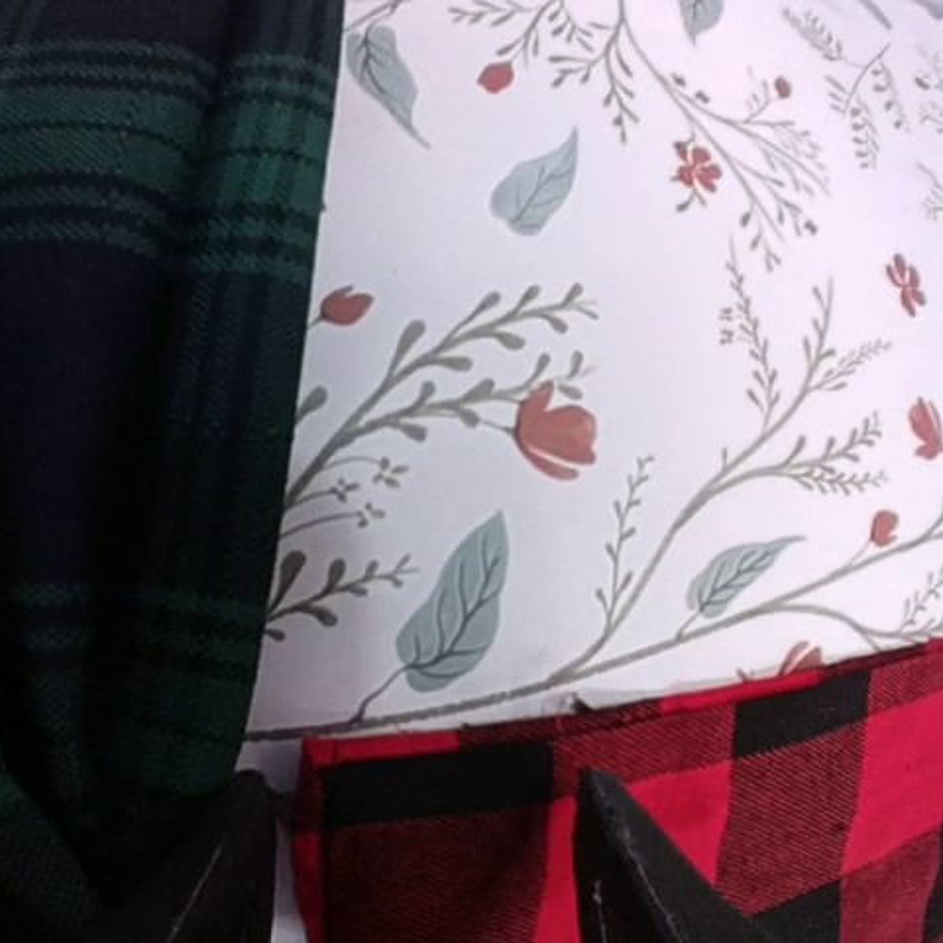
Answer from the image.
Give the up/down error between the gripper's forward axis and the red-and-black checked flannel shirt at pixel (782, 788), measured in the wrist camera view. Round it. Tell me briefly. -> 2 cm down in the tool frame.
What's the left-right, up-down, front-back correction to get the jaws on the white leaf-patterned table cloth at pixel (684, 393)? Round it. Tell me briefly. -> Shift 5 cm right, 5 cm up and 5 cm forward.
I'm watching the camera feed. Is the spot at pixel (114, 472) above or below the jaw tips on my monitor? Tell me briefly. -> The spot at pixel (114, 472) appears above the jaw tips in the image.
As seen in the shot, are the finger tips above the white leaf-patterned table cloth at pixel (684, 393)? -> No.
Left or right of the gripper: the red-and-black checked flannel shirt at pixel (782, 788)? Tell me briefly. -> Right, I think.
